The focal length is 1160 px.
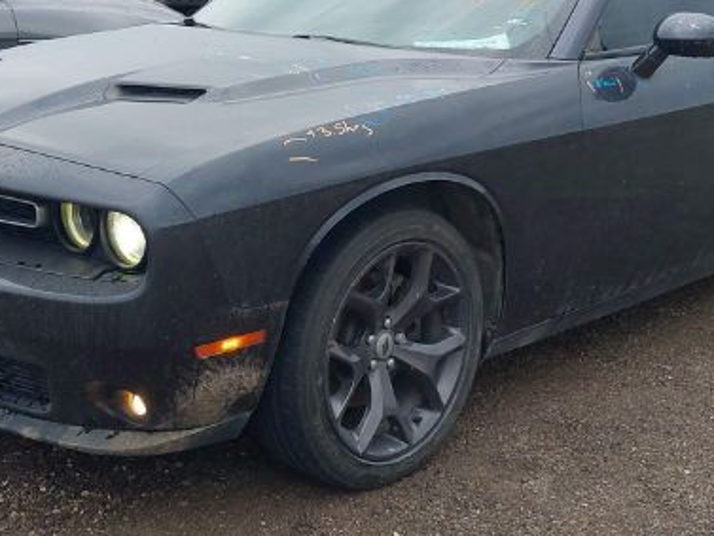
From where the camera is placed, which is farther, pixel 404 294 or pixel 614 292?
pixel 614 292

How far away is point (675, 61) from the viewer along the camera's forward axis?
12.7ft

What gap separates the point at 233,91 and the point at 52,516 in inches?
47.0

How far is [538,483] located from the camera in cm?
328

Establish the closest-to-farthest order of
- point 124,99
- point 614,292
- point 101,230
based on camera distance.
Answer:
point 101,230 → point 124,99 → point 614,292

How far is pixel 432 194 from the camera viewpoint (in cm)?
317

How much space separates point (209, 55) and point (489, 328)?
1.17 m

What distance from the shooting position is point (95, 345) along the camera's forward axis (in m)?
2.54

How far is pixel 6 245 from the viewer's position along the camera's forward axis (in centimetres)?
274

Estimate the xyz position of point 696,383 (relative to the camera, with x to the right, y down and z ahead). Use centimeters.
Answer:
(111, 38, 401)

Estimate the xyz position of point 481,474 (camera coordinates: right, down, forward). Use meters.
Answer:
(0.34, 0.57, 3.31)

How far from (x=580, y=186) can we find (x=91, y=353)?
1.63 m

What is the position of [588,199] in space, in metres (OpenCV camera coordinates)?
(0.68, -0.21, 3.55)

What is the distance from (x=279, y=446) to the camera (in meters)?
2.95

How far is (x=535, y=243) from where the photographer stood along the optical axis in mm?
3428

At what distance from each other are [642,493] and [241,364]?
123 centimetres

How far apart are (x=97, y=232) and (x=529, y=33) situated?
5.25 ft

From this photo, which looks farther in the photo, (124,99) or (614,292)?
(614,292)

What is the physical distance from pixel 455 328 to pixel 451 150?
1.68 feet

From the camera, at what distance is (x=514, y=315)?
3.48m

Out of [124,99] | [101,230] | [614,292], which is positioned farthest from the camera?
[614,292]

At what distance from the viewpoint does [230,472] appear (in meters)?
3.21
